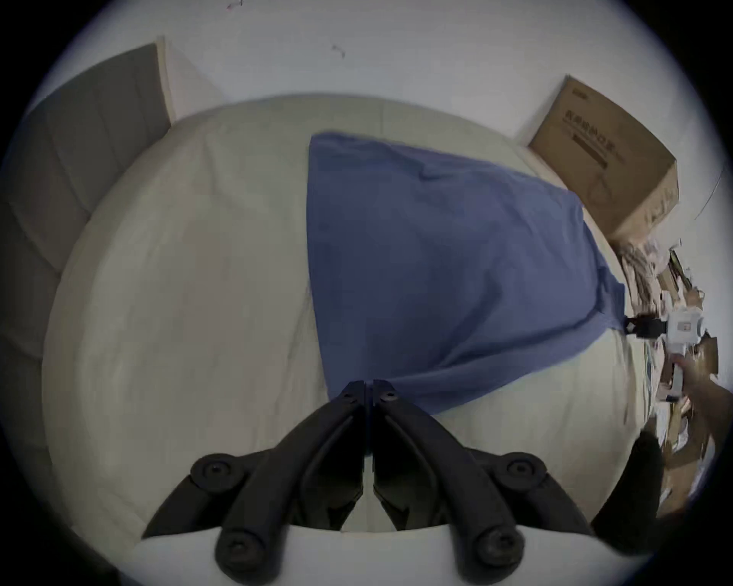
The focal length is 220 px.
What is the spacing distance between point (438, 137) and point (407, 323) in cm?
45.8

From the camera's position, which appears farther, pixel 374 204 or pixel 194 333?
pixel 374 204

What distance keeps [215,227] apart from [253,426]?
191 mm

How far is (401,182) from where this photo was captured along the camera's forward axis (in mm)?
258

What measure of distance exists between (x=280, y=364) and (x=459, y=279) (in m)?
0.17

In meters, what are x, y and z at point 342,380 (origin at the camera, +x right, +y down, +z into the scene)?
(-0.017, 0.060, 0.142)

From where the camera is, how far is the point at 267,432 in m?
0.12

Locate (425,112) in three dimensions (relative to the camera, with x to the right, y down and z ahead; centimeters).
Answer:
(18.4, -57.2, 51.0)

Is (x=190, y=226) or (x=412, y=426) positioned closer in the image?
(x=412, y=426)

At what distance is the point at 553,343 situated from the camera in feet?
0.62

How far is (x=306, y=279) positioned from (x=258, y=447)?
13.2 cm

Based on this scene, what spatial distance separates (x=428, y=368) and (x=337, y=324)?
0.255 ft

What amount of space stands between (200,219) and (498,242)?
35.8 centimetres

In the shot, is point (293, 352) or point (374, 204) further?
point (374, 204)

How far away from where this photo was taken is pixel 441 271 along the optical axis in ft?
0.66

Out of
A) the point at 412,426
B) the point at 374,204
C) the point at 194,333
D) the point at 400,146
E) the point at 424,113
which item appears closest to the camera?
the point at 412,426

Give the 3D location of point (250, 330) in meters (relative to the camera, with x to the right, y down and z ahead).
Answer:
(-0.087, 0.027, 0.145)

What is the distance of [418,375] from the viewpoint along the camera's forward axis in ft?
0.50

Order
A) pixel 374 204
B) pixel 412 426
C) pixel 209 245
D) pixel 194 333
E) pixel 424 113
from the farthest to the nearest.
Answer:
pixel 424 113
pixel 374 204
pixel 209 245
pixel 194 333
pixel 412 426

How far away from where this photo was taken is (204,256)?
167mm

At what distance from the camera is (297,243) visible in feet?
0.62

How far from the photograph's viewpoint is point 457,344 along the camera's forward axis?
0.17 meters

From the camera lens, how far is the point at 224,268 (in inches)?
6.50
